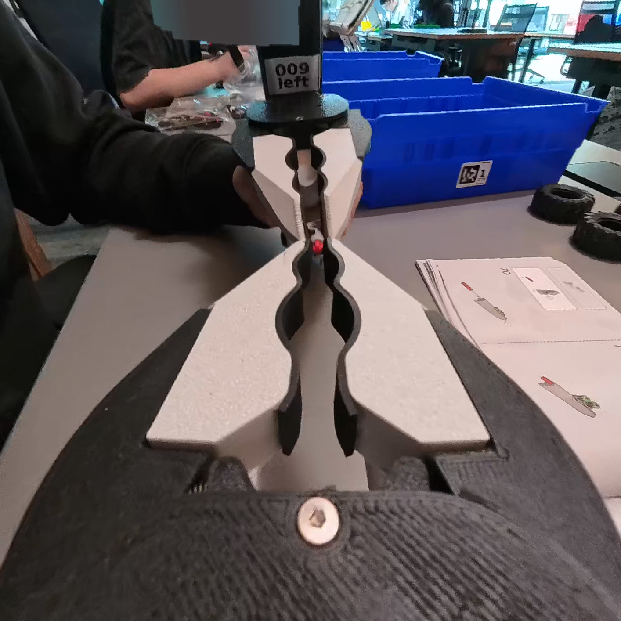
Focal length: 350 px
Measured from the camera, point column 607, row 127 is 209.5 centimetres away.
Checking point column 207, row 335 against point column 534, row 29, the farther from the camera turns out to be point column 534, row 29.
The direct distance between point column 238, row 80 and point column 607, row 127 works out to 252.5 centimetres.
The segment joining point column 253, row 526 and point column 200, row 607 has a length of 1.0 centimetres.
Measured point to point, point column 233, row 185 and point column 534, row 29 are 576.1 centimetres apart.
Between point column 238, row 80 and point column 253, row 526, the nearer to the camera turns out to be point column 253, row 526.
